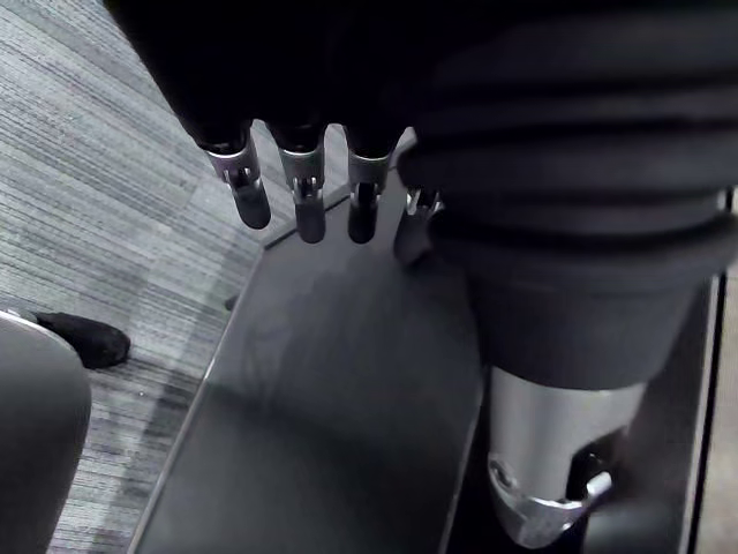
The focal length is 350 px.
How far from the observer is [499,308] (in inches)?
2.49

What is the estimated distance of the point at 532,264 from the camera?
0.172 ft

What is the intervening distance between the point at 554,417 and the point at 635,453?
15mm

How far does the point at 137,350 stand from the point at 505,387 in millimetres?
578

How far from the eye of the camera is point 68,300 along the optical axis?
0.47 meters

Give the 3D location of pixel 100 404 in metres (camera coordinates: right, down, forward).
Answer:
(-0.384, 0.162, 0.480)

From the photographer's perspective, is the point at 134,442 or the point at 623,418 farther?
the point at 134,442

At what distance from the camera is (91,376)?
47.5 centimetres

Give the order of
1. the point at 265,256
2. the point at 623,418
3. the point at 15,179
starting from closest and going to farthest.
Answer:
1. the point at 623,418
2. the point at 265,256
3. the point at 15,179

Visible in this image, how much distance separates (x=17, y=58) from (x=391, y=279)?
0.64m

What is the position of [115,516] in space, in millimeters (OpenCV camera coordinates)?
(-370, 323, 485)

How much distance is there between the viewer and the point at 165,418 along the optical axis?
52.1 cm

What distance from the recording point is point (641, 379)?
56mm

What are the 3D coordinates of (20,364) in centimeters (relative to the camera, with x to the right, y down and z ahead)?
(-16.4, 3.5, 15.7)

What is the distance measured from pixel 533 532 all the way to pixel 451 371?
46 mm

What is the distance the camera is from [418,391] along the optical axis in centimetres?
11.9

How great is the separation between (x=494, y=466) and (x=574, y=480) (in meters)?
0.02

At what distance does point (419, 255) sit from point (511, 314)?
0.09m

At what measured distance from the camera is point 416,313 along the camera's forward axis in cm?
13.7

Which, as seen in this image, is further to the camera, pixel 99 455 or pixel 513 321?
pixel 99 455

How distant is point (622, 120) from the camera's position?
0.136 feet

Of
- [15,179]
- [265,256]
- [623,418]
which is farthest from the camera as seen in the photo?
[15,179]

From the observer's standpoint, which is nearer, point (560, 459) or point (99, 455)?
point (560, 459)
